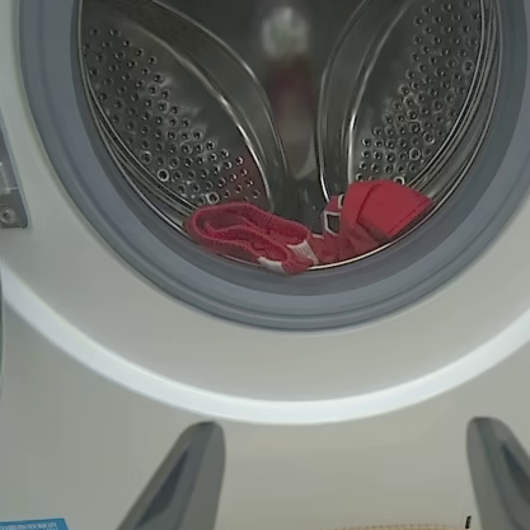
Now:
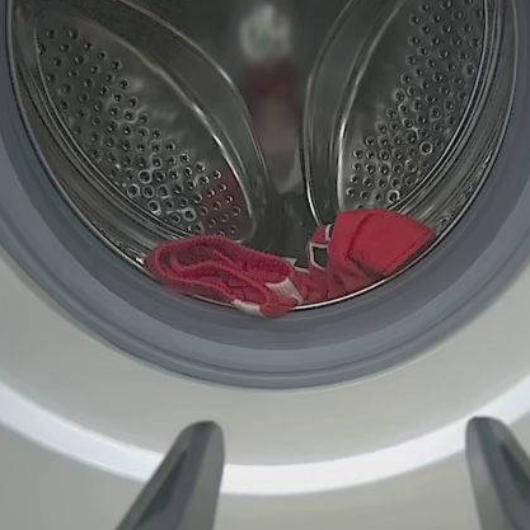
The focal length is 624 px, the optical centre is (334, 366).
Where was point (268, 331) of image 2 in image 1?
[289, 284]
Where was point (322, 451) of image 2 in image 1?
[333, 389]
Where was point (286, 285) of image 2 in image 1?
[304, 247]
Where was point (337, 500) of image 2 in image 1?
[346, 433]
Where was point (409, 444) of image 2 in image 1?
[405, 385]
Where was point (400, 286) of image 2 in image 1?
[402, 244]
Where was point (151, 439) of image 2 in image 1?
[188, 374]
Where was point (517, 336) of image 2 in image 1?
[501, 287]
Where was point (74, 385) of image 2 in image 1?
[125, 324]
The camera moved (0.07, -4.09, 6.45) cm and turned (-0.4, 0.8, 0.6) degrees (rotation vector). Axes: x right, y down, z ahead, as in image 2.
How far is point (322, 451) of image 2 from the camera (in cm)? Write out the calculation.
In image 1: (333, 389)
Lens distortion: small
Without the rotation = (333, 389) rotated by (0.4, -0.8, -0.6) degrees = (325, 385)
Parallax in y = 385 - 451 = -66 px
Pixels from centre = 385 - 366 = 19 px
Depth = (focal length * move down - pixels from centre * move ahead) / parallax = (624 * (-4.09) - 19 * 6.45) / (-66) = (-2552.16 - 122.55) / (-66) = -2674.71 / (-66) = 40.5 cm
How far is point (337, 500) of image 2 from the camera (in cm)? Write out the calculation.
In image 1: (346, 433)
Lens distortion: small
Without the rotation = (346, 433) rotated by (0.4, -0.8, -0.6) degrees = (338, 429)
Parallax in y = 429 - 500 = -71 px
Pixels from centre = 429 - 366 = 63 px
Depth = (focal length * move down - pixels from centre * move ahead) / parallax = (624 * (-4.09) - 63 * 6.45) / (-71) = (-2552.16 - 406.35) / (-71) = -2958.51 / (-71) = 41.7 cm
